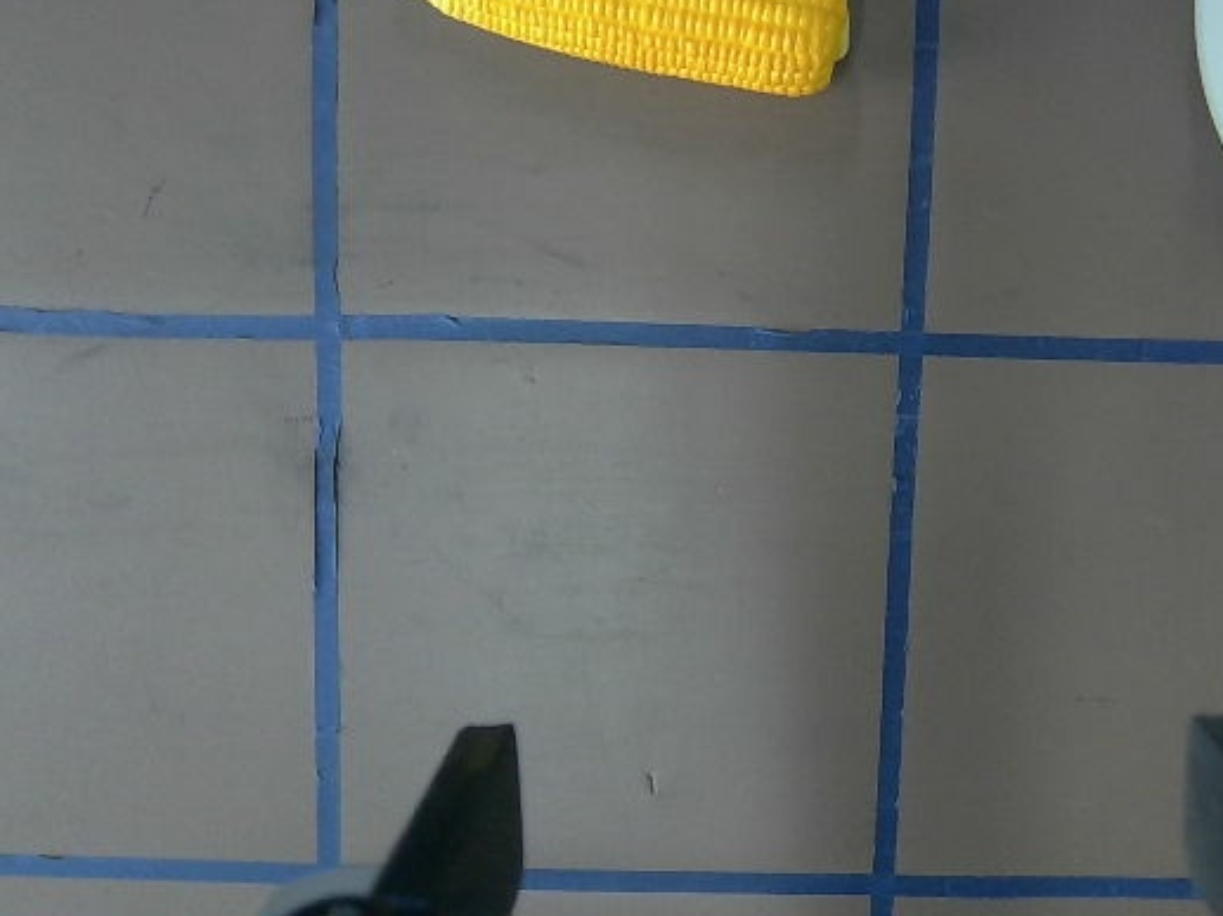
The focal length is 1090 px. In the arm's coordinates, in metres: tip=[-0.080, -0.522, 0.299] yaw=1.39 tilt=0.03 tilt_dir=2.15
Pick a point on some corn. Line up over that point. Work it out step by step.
Corn: pixel (661, 5)
Spot straight below the gripper: (775, 427)
Offset right in the image ≈ -0.041 m
Offset up in the image ≈ 0.161 m
Image right, in the arm's axes = (cos(yaw), sin(yaw)) = (cos(1.39), sin(1.39)) = (0.180, 0.984)
Image up, in the arm's axes = (-sin(yaw), cos(yaw)) = (-0.984, 0.180)
Move = offset right · image right + offset up · image up = -0.041 · (0.180, 0.984) + 0.161 · (-0.984, 0.180) = (-0.166, -0.011) m
Target = tip + move = (-0.080, -0.522) + (-0.166, -0.011) = (-0.246, -0.533) m
Length of the move = √((-0.166)² + (-0.011)²) = 0.166 m
Lined up before moving (within 0.02 m)? 0.166 ≥ 0.02, so no
